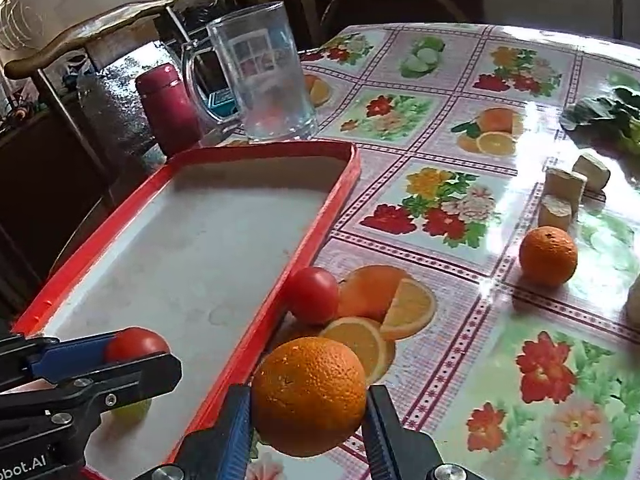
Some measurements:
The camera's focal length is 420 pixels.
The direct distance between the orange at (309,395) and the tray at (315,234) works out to 170 millimetres.
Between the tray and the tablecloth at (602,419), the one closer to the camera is the tablecloth.
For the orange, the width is 31 millimetres.
